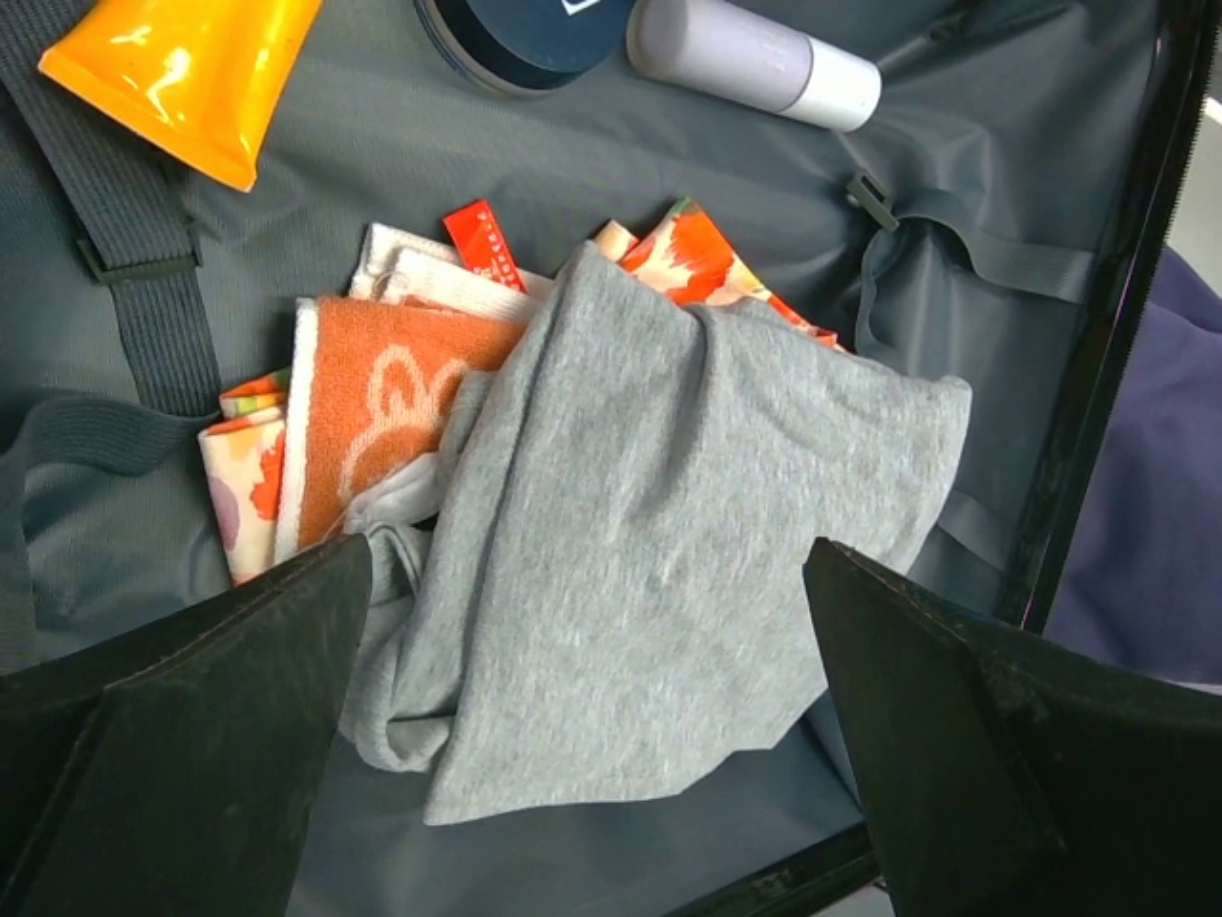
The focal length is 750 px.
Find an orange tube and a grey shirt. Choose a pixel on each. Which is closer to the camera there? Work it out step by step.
Orange tube: pixel (182, 65), depth: about 17.6 cm
Grey shirt: pixel (652, 554), depth: about 24.8 cm
Compare the depths: 17.6 < 24.8
Answer: orange tube
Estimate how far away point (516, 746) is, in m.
0.245
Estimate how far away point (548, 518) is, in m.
0.234
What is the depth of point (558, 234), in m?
0.267
